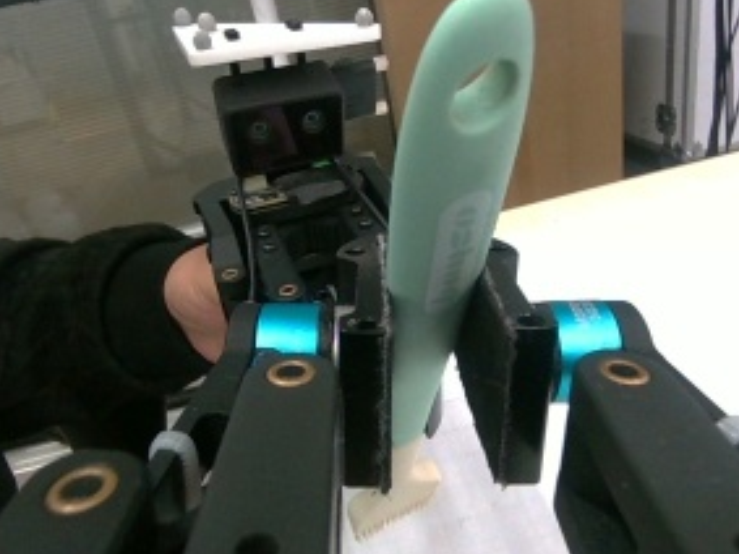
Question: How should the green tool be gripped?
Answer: Firmly, by its handle.

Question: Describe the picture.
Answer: A black gripper holds a green-handled tool with a cream end over a pale surface, with another black device and a person's dark-sleeved arm behind it.

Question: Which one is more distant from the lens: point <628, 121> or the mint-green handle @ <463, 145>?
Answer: point <628, 121>

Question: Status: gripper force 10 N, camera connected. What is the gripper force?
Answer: The gripper force is 10 N.

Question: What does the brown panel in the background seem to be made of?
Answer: It seems to be made of wood or a wood-like board.

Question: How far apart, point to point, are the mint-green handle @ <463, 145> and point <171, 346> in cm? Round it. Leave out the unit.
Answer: 25

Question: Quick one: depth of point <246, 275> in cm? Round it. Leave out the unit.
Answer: 18

